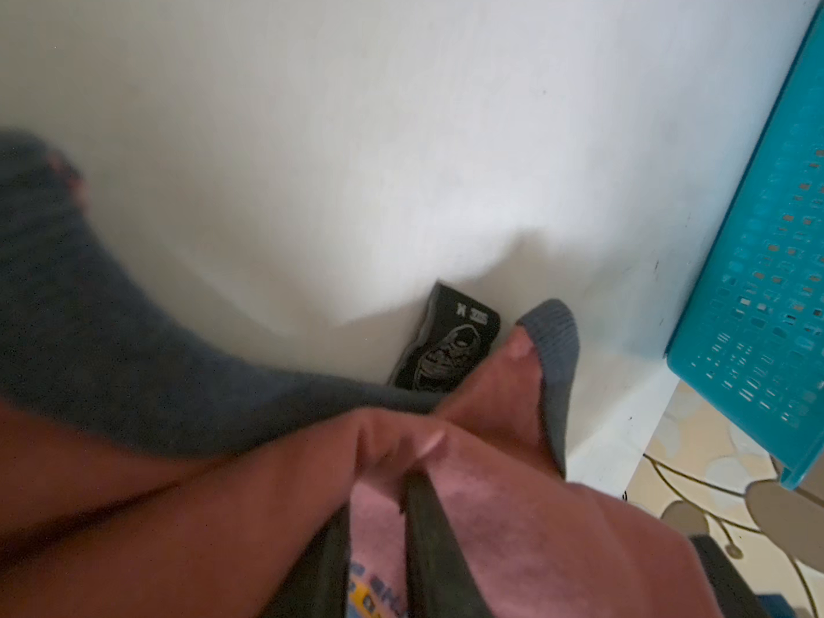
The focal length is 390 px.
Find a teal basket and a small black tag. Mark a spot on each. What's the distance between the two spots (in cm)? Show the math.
Teal basket: at (816, 284), depth ≈ 26.8 cm
Small black tag: at (459, 328), depth ≈ 11.1 cm
Gap in the image plane ≈ 27.9 cm
Depth gap = 26.8 − 11.1 = 15.7 cm
Distance = √(gap in the image plane² + depth gap²) = √(27.9² + 15.7²) = 32.0 cm
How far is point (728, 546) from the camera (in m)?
0.516
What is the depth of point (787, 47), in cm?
25.1
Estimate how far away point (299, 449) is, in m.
0.074
